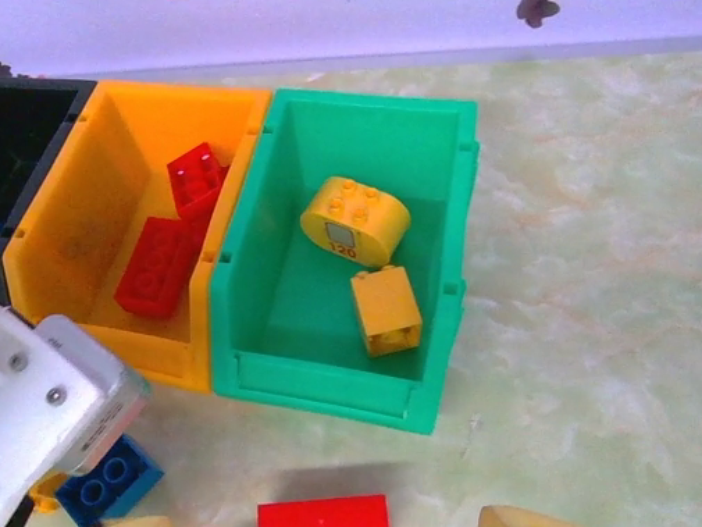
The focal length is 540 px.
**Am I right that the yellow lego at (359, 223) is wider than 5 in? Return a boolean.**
False

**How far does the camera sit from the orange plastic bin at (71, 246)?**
It's roughly 33.3 cm from the lens.

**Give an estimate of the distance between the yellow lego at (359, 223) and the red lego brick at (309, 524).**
~17.1 cm

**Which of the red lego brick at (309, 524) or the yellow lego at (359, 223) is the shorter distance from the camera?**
The red lego brick, by the look of it.

